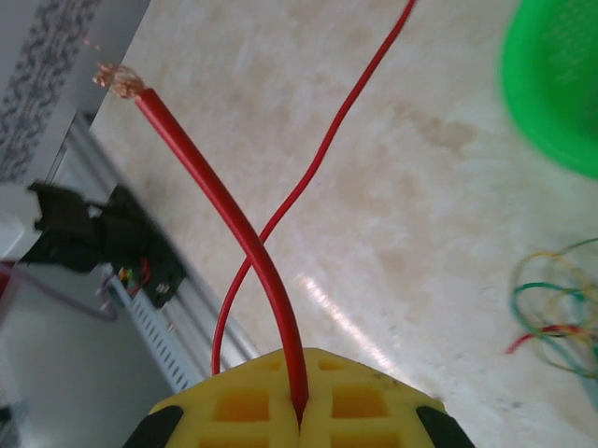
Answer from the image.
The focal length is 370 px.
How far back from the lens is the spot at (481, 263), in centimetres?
That's 27.8 centimetres.
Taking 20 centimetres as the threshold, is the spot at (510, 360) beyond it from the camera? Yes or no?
yes
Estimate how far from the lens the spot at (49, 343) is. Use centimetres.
Maybe 62.4 centimetres.
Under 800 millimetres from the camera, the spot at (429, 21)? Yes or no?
yes
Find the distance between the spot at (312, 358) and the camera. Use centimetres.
It's about 8.3 centimetres away.
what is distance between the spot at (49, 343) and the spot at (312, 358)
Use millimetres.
Looks like 713 millimetres.
